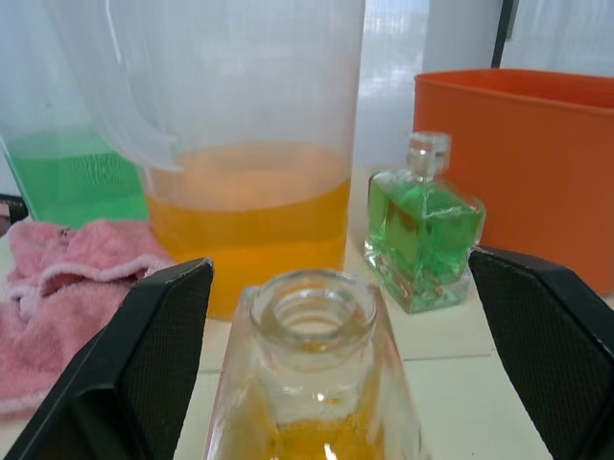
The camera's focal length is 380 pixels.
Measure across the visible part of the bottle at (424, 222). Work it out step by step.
Physical size ≈ 13.3 cm
Edge pixels: (418, 311), (431, 133)
Apparent size = √((431 − 418)² + (311 − 133)²) = 178 px
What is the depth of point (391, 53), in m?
0.702
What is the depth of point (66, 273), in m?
0.266
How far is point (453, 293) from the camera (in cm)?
28.5
